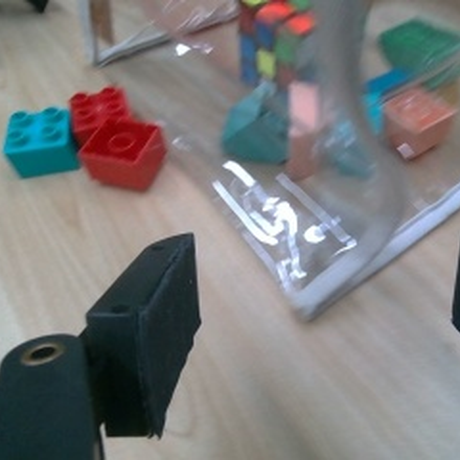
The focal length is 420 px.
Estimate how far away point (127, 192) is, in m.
0.222
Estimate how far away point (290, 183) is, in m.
0.230
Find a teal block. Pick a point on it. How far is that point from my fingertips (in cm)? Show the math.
Where the fingertips would meet: pixel (323, 262), depth ≈ 11.2 cm
Teal block: pixel (39, 142), depth ≈ 21.7 cm
Forward = object depth - fingertip depth = 21.7 - 11.2 = 10.5 cm
Right of the fingertips ≈ -14.0 cm
Down from the fingertips ≈ -5.5 cm
Distance = √(forward² + right² + down²) = √(10.5² + (-14.0)² + (-5.5)²) = 18.3 cm
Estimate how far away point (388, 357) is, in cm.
17.2
